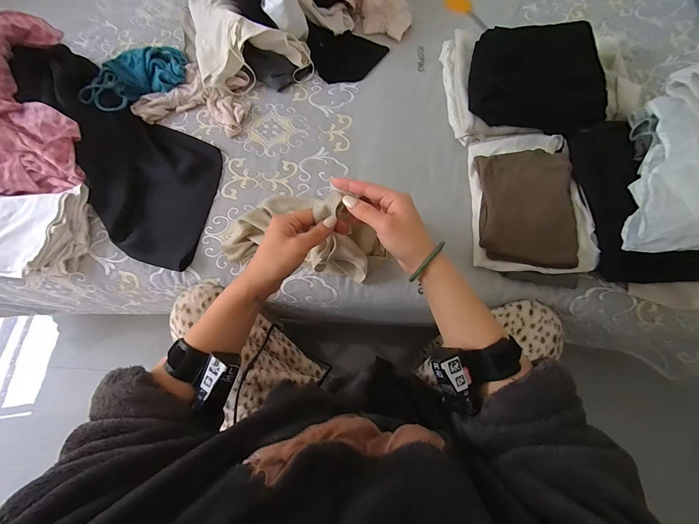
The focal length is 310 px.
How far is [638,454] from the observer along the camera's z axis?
138.9 cm

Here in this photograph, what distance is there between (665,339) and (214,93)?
1.107 m

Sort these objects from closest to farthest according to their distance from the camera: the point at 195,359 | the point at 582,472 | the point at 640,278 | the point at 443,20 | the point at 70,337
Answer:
the point at 582,472 → the point at 195,359 → the point at 640,278 → the point at 443,20 → the point at 70,337

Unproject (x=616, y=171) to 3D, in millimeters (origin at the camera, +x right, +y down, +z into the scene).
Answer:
(460, -156, 534)

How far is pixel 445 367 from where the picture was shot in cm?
32.1

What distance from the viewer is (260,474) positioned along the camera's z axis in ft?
0.811

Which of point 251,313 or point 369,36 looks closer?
point 251,313

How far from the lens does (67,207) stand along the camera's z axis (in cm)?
61.9

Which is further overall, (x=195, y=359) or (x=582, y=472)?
(x=195, y=359)

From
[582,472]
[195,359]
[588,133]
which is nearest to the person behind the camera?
[582,472]

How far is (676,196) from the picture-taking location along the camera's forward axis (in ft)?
1.347

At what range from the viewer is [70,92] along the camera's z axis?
665mm

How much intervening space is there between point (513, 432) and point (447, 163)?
51.7 centimetres

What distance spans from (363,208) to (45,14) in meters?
1.199

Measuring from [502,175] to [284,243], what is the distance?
46.7 centimetres

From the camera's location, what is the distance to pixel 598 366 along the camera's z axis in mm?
1573

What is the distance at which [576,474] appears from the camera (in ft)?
0.806

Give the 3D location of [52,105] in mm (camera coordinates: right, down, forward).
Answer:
(-613, -323, 639)

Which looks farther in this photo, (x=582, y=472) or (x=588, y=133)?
(x=588, y=133)

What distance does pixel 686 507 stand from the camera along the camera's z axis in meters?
1.133

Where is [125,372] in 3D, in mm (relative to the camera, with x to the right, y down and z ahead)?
(-235, 116, 325)

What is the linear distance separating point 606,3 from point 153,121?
1.154 m
